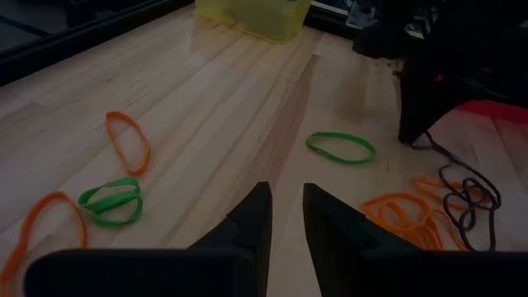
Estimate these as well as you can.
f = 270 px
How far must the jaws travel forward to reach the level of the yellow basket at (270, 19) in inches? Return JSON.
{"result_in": 14.1}
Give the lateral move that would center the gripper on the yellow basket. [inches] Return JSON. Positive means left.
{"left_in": 0.2}
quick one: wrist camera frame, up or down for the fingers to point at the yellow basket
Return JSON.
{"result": "up"}
